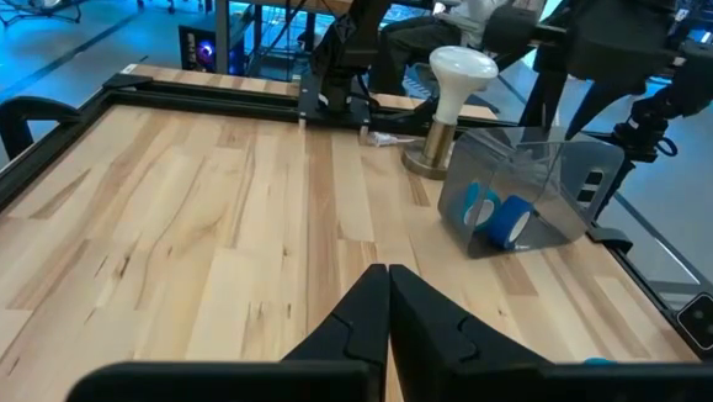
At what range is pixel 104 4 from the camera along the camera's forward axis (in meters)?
4.156

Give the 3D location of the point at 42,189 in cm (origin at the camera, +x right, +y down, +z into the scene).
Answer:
(-36.2, -1.4, 45.2)

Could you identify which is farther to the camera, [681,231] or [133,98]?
[681,231]

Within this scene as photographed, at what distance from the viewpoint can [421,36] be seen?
232.0 cm

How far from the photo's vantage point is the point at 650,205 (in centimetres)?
252.5

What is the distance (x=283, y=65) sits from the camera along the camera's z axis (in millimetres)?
2910

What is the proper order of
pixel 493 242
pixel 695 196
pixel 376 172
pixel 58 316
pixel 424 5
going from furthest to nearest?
pixel 695 196
pixel 424 5
pixel 376 172
pixel 493 242
pixel 58 316

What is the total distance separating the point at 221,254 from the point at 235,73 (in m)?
2.273

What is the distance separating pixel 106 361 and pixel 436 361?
0.331 m

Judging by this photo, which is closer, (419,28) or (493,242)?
(493,242)

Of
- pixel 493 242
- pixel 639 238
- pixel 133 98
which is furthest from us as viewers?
pixel 639 238

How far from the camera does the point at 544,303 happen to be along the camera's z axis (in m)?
0.430

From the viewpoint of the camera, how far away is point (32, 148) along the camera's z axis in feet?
1.586

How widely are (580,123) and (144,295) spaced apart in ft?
1.417

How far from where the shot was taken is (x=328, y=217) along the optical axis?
494 mm

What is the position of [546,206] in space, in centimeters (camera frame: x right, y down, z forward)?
(23.7, 0.7, 50.0)

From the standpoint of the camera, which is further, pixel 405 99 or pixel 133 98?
pixel 405 99

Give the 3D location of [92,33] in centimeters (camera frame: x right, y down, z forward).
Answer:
(-224.8, -142.4, 338.1)

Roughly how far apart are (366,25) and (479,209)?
12.49 inches

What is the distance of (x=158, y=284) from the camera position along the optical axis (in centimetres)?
37.0

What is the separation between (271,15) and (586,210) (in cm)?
306.8

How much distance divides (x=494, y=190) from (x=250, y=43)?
281.4cm

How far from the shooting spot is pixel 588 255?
1.686 feet
